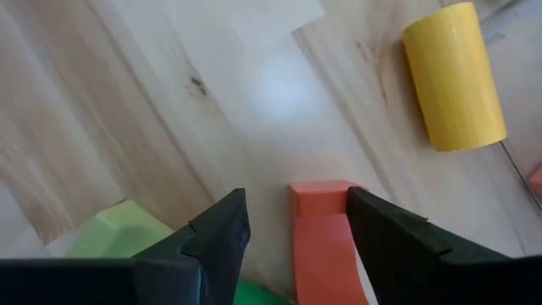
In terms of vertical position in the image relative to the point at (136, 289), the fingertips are further up.
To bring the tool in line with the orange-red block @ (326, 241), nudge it right.
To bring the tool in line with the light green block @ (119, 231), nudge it left.
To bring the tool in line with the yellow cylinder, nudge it right.
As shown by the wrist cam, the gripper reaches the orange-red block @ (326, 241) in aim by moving down.
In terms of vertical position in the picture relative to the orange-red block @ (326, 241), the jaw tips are further up.
